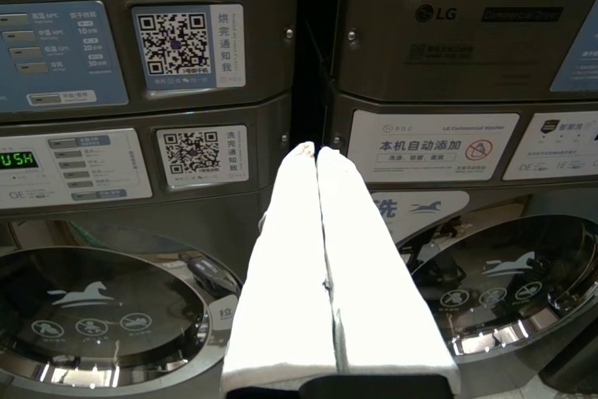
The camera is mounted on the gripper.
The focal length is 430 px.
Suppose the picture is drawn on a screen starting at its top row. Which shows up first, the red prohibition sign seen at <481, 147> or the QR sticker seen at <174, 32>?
The QR sticker
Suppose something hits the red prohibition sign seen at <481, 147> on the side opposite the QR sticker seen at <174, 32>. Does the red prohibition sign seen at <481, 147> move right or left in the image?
Left
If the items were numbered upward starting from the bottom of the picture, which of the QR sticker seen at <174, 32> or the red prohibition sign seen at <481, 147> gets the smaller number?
The red prohibition sign
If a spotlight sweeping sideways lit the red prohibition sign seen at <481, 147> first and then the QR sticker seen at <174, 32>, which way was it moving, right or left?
Left
